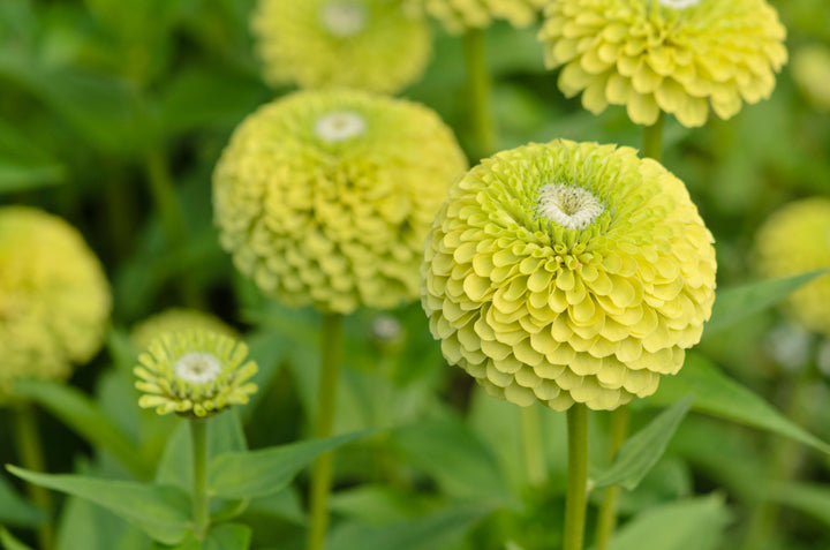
depth at the point at (x=38, y=55)	71.9 cm
depth at the white flower center at (x=568, y=205)	41.7 cm
depth at the flower stem at (x=480, y=92)	62.9 cm
depth at the green leaf at (x=126, y=502)	43.5 cm
depth at the point at (x=598, y=14)	48.2 cm
depth at the point at (x=85, y=29)	74.8 cm
distance from camera to the point at (x=400, y=132)	53.2 cm
